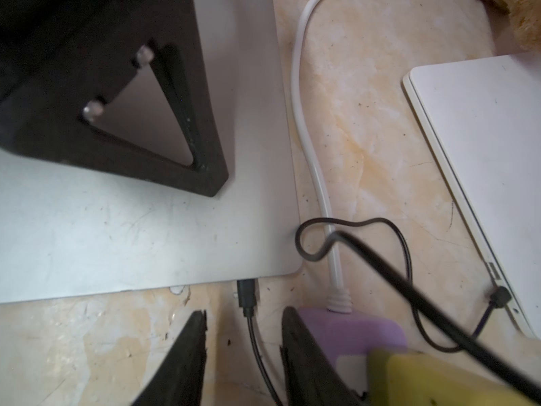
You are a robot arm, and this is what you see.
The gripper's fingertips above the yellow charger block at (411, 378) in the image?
yes

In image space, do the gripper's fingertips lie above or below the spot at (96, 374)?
above

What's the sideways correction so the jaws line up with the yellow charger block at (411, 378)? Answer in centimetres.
right: 6.4

